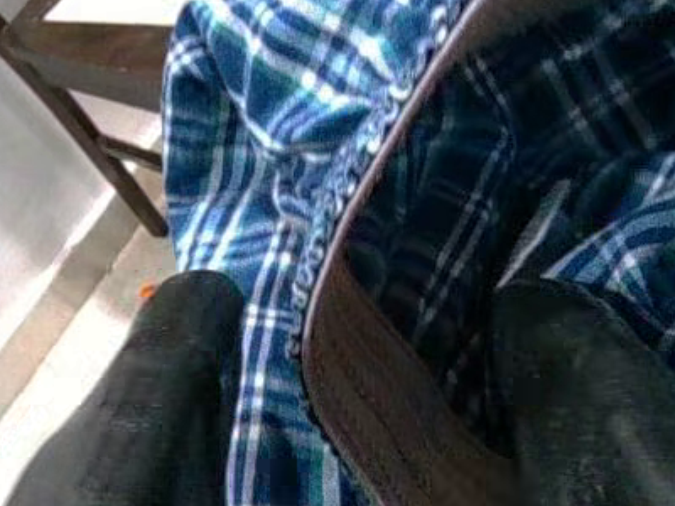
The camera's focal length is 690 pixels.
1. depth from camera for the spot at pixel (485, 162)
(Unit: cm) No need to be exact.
13
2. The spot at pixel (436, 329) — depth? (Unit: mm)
122
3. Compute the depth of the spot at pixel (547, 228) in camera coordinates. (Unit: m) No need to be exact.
0.12
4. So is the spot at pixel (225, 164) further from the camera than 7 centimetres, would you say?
yes
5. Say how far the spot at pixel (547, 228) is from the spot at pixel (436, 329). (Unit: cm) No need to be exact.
3
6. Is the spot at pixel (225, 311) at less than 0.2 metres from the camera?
yes
